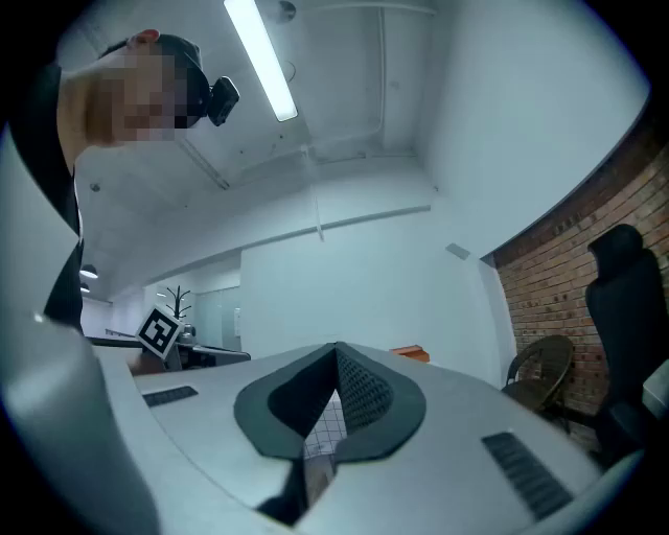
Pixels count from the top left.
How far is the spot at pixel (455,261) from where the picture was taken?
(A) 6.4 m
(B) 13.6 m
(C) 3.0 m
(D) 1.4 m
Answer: D
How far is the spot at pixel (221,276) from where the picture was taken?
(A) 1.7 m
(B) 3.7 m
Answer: B
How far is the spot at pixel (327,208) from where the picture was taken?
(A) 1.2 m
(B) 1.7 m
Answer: B
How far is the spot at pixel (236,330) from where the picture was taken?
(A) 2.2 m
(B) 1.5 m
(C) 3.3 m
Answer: C
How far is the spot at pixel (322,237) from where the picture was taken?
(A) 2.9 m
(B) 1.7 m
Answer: B
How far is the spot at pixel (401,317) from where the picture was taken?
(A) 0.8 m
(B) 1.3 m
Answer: B
